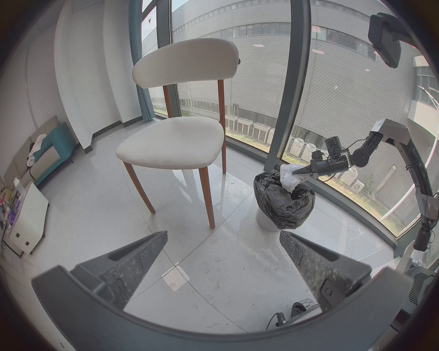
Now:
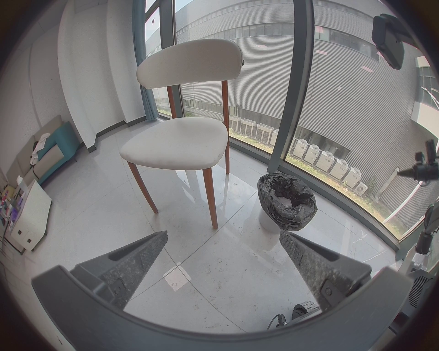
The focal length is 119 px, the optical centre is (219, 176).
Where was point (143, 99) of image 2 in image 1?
[139, 99]
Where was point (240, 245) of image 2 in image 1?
[237, 244]
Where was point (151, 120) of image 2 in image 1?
[147, 119]
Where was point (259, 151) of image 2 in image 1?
[255, 150]
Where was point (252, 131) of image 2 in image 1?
[248, 130]
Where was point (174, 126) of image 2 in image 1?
[170, 126]
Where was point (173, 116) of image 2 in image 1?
[170, 116]
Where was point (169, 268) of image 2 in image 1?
[167, 268]
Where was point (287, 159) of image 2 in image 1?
[283, 158]
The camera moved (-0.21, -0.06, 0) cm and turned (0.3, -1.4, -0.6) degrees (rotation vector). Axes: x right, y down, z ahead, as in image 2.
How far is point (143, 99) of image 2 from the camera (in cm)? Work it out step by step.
Match in image 1: (139, 99)
Lens distortion: too large to triangulate
Estimated depth ≈ 160.8 cm
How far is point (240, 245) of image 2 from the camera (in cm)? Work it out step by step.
Match in image 1: (237, 244)
Lens distortion: too large to triangulate
Estimated depth ≈ 52.8 cm
